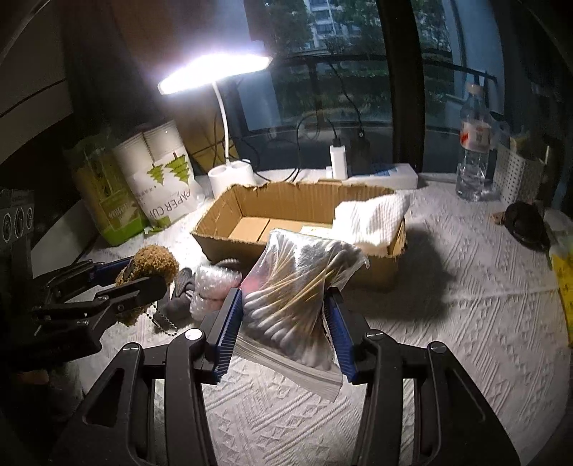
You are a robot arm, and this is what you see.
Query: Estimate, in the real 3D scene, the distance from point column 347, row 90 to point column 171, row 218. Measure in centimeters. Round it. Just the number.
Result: 51
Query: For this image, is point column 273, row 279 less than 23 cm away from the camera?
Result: yes
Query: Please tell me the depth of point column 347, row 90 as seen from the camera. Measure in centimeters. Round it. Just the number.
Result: 44
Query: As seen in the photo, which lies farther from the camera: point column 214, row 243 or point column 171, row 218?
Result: point column 171, row 218
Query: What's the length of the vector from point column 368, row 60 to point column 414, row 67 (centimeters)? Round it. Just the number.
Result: 12
